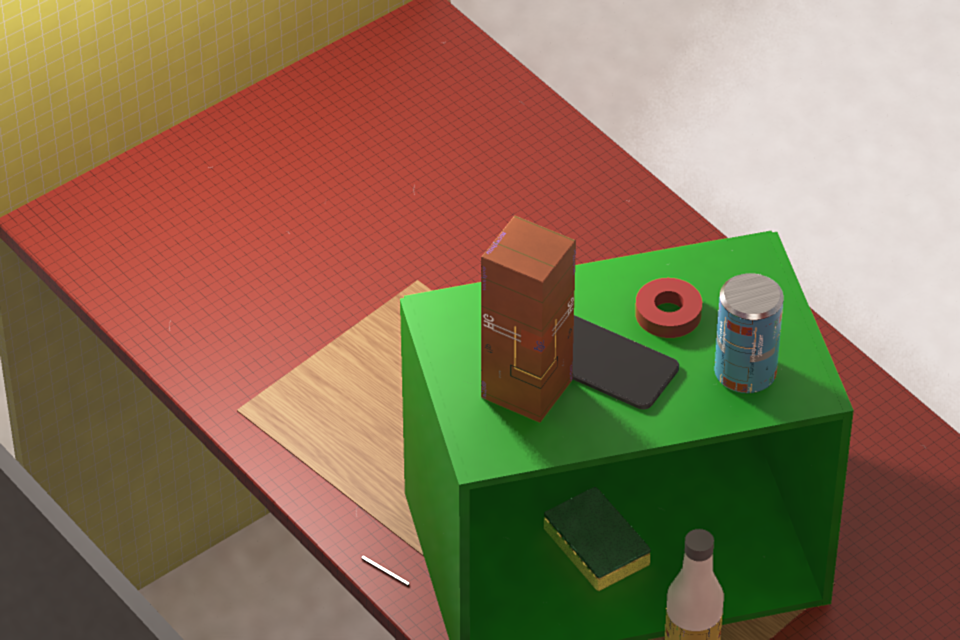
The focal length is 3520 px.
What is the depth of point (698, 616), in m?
3.750
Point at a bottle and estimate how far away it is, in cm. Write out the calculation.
Pixel: (695, 594)
Edge pixels: (672, 583), (720, 586)
Size in the image = √((720 − 672)² + (586 − 583)²) = 48 px
Actual size ≈ 5.1 cm
Depth = focal length × actual size ÷ size in the image = 3520 × 5.1 ÷ 48 = 374.0 cm
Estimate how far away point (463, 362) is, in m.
3.749
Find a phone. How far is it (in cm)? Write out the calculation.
Pixel: (619, 365)
Edge pixels: (573, 347), (665, 387)
Size in the image = √((665 − 573)² + (387 − 347)²) = 100 px
Actual size ≈ 11.0 cm
Depth = focal length × actual size ÷ size in the image = 3520 × 11.0 ÷ 100 = 387.2 cm
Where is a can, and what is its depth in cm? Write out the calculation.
Pixel: (748, 333)
Edge pixels: (717, 330), (779, 335)
Size in the image = √((779 − 717)² + (335 − 330)²) = 62 px
Actual size ≈ 6.4 cm
Depth = focal length × actual size ÷ size in the image = 3520 × 6.4 ÷ 62 = 363.4 cm
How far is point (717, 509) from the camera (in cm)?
401.9
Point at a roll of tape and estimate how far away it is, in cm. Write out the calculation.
Pixel: (668, 320)
Edge pixels: (635, 308), (701, 308)
Size in the image = 701 − 635 = 66 px
Actual size ≈ 7.1 cm
Depth = focal length × actual size ÷ size in the image = 3520 × 7.1 ÷ 66 = 378.7 cm
